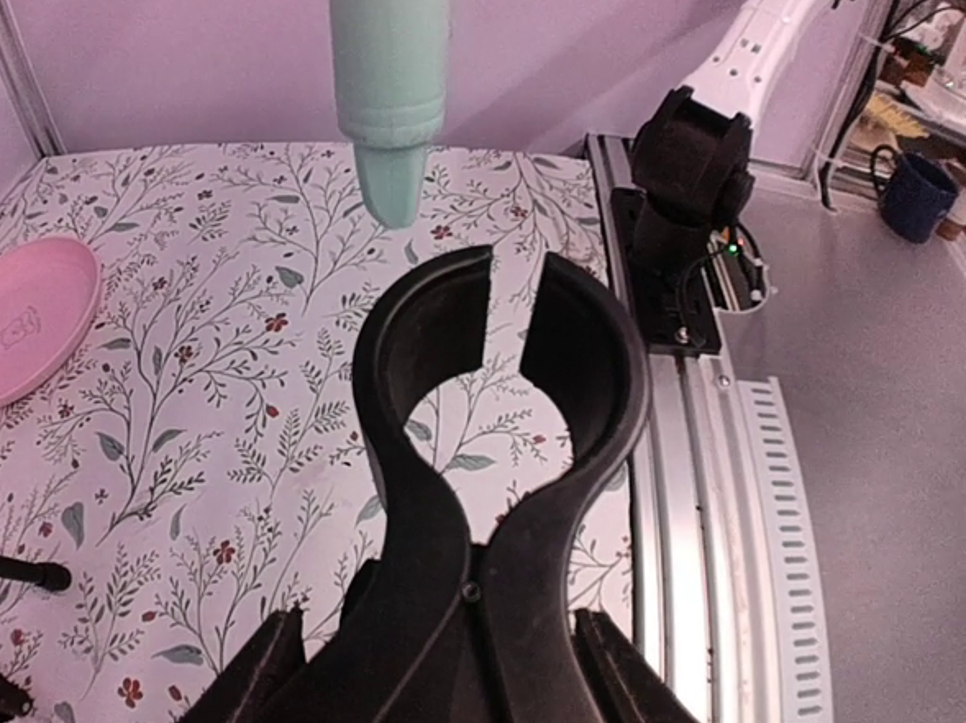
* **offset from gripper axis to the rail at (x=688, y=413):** right: 0.176 m and down: 0.107 m
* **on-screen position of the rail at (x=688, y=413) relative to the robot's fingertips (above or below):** above
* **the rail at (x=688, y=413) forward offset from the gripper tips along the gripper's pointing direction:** 0.253 m
